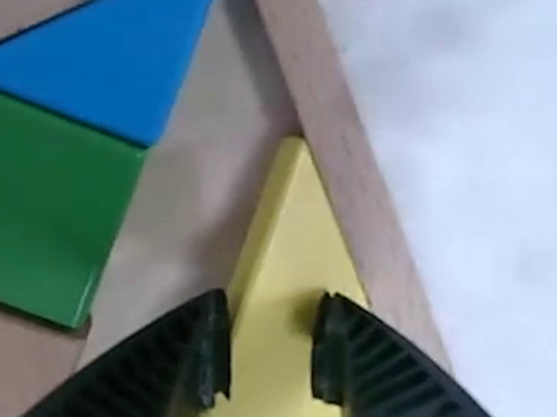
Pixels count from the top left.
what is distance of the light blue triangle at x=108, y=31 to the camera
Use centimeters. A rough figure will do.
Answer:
~12 cm
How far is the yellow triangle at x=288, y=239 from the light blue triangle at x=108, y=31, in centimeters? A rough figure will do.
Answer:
~5 cm
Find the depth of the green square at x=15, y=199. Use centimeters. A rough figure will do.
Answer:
~12 cm
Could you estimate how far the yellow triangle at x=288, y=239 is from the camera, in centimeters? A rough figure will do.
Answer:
~13 cm
